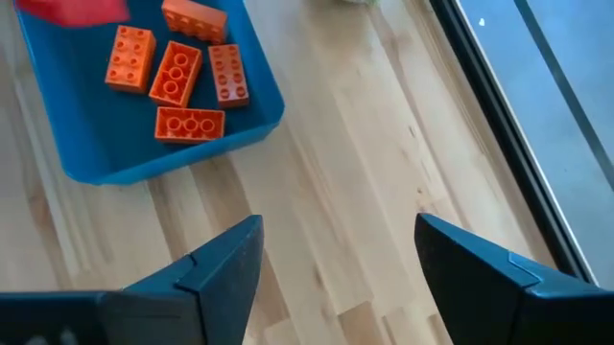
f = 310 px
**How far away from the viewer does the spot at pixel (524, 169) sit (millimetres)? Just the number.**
391

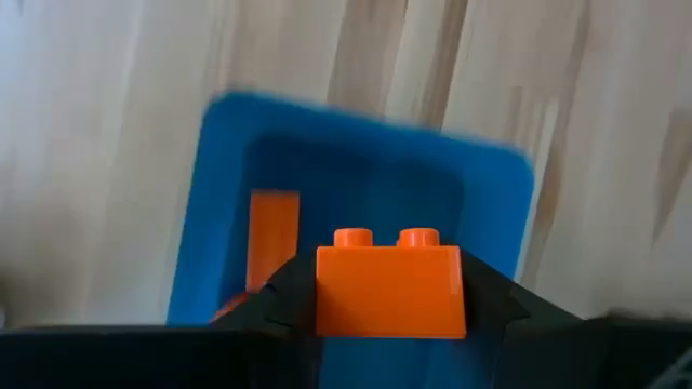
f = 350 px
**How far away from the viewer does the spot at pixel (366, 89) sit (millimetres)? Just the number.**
248

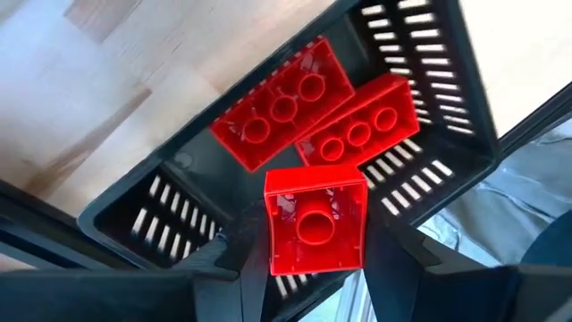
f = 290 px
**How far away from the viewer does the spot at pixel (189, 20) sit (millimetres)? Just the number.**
131

